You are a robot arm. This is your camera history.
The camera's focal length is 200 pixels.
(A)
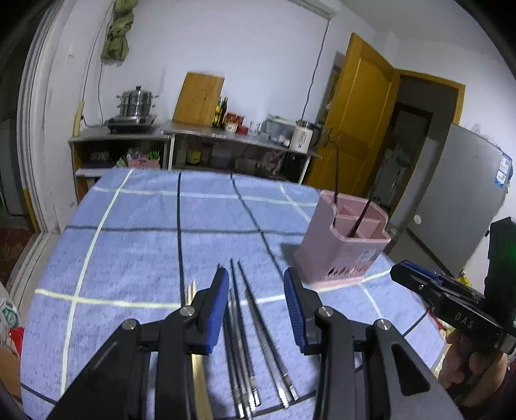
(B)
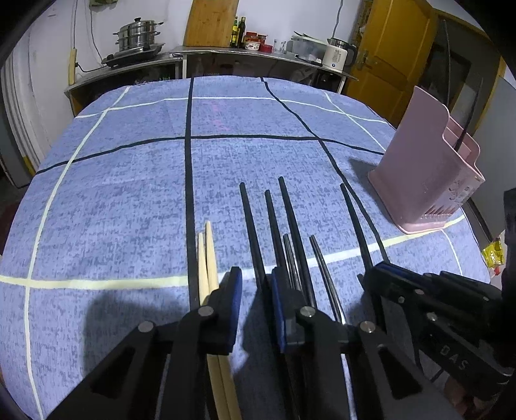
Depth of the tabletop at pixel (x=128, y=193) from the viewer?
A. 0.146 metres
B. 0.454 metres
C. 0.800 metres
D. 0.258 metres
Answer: A
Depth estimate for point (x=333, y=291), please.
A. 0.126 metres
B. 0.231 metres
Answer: A
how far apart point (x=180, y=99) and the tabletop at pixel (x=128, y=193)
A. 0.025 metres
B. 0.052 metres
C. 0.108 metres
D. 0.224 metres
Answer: D
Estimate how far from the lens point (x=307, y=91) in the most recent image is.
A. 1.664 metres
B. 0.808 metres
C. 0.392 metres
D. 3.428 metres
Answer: C
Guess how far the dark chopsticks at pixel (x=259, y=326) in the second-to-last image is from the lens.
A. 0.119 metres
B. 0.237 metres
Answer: B
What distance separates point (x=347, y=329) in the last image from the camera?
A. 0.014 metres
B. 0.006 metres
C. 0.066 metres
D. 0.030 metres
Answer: C
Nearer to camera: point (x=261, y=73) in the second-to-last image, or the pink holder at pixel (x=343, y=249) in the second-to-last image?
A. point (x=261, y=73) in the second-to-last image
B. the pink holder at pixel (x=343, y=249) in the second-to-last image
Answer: B
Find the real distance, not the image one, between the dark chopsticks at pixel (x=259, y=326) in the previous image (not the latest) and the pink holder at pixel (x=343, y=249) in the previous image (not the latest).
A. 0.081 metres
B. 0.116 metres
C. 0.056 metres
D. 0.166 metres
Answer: D
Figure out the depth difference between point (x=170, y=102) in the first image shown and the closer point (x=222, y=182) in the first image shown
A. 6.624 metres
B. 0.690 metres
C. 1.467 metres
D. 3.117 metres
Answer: B
